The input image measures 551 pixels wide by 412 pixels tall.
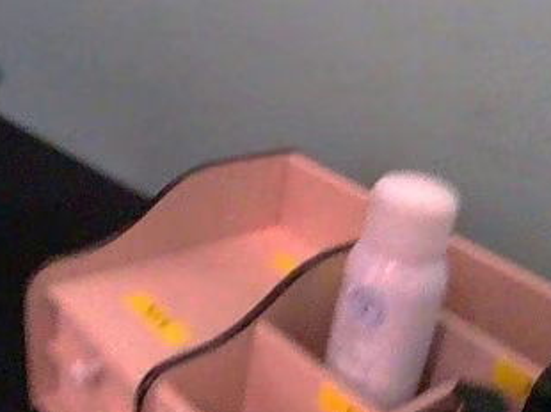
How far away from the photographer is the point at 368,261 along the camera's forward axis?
0.292 metres

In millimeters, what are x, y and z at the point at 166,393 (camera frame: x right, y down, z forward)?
(-48, 83, 304)

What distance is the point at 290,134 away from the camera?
0.563m

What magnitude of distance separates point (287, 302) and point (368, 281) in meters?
0.068

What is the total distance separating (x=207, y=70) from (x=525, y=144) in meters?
0.286

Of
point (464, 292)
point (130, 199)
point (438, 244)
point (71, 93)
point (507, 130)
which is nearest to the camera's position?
point (438, 244)

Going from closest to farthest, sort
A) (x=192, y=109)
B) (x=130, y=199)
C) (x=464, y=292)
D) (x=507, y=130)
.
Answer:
(x=464, y=292) → (x=507, y=130) → (x=192, y=109) → (x=130, y=199)

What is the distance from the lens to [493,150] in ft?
1.485

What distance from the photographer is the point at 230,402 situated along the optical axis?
0.349 metres

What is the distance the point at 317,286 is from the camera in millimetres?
360

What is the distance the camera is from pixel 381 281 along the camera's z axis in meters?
0.288

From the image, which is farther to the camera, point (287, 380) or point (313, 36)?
point (313, 36)

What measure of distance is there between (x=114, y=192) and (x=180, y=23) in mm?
189

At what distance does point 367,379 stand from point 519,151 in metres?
0.205

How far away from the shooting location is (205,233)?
446 millimetres

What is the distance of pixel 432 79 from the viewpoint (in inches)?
18.47

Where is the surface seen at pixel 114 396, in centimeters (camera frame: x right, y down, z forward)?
(-8.1, 9.7, 34.6)

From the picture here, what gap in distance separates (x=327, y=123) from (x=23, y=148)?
1.331ft

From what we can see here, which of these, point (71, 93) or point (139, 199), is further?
point (71, 93)

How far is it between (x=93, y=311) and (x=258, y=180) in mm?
146

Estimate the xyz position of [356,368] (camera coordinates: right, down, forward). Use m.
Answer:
(0.035, 0.072, 0.308)

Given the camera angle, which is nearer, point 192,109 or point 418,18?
point 418,18

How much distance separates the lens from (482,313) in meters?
0.372
